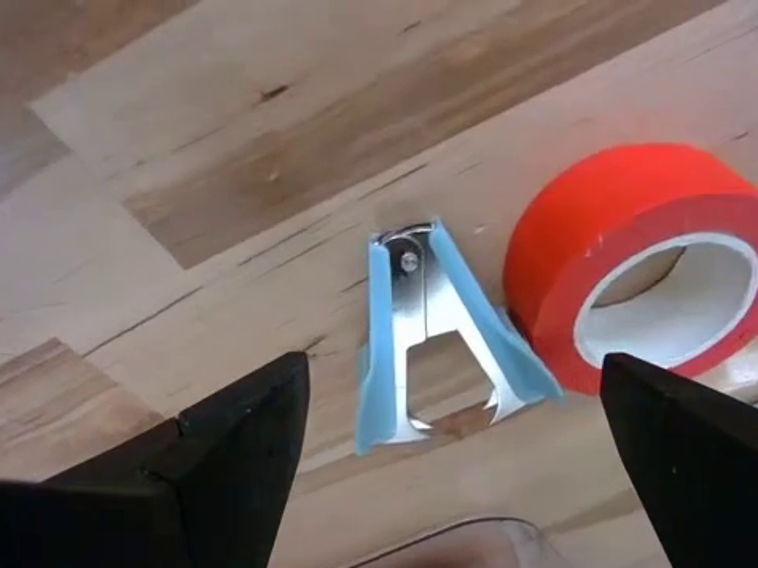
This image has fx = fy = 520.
### To approach the red tape roll from the side away from the light blue staple remover, do I come in from the left or right, in the camera view?
right

### Is it true or false that the red tape roll lies on the side of the light blue staple remover opposite the left?
true

